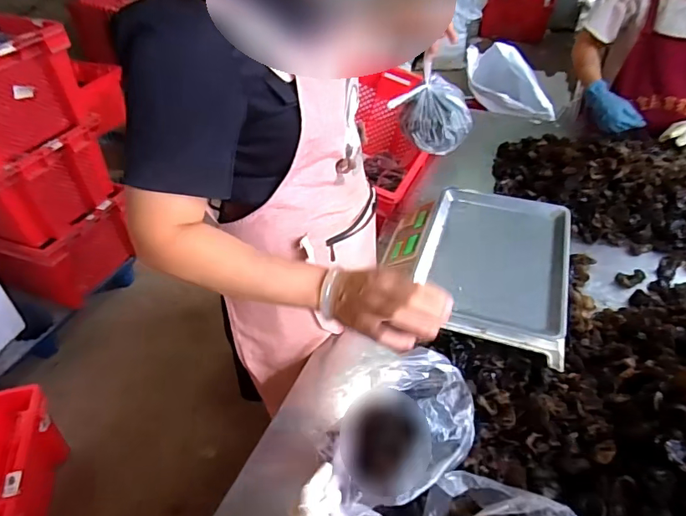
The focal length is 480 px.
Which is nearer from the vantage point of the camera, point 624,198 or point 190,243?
point 190,243

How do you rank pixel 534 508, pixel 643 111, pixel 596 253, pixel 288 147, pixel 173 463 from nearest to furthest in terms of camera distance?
1. pixel 534 508
2. pixel 288 147
3. pixel 596 253
4. pixel 643 111
5. pixel 173 463

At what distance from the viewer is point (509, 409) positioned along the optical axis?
68.1 centimetres

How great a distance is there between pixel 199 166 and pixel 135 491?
3.705 feet

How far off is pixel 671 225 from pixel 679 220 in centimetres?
2.0

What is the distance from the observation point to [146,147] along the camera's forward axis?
53.6 centimetres

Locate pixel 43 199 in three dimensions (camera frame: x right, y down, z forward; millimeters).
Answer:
(-877, -171, 1409)

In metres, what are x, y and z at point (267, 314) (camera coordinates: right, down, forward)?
(-0.120, 0.090, 0.763)

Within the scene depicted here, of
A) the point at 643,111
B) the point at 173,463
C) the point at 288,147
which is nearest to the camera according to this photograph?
the point at 288,147

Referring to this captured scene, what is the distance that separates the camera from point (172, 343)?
157.4 cm

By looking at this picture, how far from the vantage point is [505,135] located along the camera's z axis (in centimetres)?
128.8

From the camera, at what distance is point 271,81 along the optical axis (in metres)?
0.552

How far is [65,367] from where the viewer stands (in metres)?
1.538

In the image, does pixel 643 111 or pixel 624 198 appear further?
pixel 643 111

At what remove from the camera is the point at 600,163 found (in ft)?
3.332

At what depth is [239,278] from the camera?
23.07 inches

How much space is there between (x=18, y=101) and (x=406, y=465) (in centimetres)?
138.2

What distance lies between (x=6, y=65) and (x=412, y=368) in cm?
130.2

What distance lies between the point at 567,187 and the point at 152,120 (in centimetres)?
83.6

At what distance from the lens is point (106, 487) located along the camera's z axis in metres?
1.298

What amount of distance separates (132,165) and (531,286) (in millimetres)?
617

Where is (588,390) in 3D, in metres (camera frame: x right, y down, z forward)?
(0.343, 0.185, 0.671)

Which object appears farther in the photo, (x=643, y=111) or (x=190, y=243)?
(x=643, y=111)
